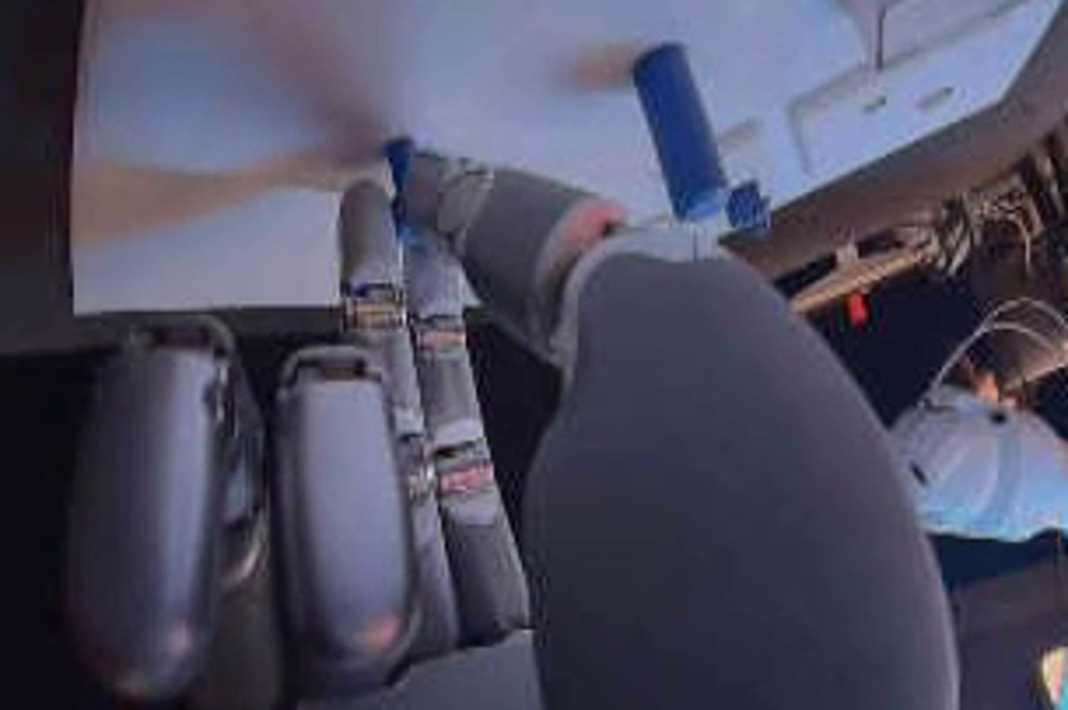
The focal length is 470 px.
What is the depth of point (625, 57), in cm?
13.3
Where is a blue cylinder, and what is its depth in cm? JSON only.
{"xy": [681, 131], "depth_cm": 11.5}
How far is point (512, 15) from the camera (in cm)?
10.7
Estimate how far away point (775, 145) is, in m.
0.21
